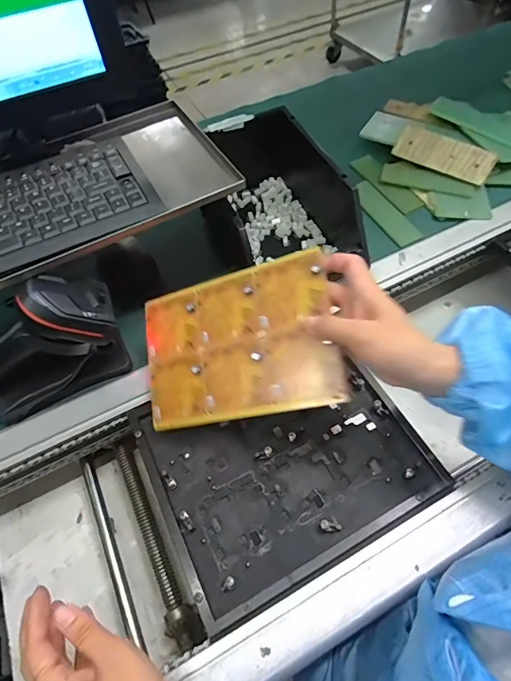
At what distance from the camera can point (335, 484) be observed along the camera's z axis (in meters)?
0.403

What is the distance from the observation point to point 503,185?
601mm

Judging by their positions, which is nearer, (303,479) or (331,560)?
(331,560)

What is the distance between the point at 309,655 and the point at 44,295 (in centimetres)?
39.1

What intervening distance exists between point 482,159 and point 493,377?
45.0cm

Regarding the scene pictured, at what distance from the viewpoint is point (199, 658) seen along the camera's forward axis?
1.088 ft

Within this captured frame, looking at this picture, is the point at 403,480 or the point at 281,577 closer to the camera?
the point at 281,577

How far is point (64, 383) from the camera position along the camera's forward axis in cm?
45.8

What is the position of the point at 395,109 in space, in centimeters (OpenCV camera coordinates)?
(24.7, -40.9, 69.2)

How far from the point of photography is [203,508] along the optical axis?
0.395 m

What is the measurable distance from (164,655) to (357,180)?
69.0 centimetres

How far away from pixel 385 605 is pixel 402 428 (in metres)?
0.164

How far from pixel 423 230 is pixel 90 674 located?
0.618m

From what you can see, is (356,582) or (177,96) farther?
(177,96)

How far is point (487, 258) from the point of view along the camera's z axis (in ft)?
1.835

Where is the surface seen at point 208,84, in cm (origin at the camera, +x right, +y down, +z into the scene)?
(-24.9, -136.8, 209.2)

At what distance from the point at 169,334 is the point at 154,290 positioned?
0.589 ft

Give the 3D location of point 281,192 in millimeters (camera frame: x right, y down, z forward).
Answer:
(40, -228, 605)

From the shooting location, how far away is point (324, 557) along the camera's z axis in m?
0.365

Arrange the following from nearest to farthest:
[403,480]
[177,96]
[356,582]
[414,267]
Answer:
[356,582], [403,480], [414,267], [177,96]

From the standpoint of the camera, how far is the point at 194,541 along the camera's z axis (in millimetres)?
379

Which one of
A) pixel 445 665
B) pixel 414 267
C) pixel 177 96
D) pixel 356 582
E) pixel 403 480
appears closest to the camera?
pixel 445 665

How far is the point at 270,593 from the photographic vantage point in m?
0.347
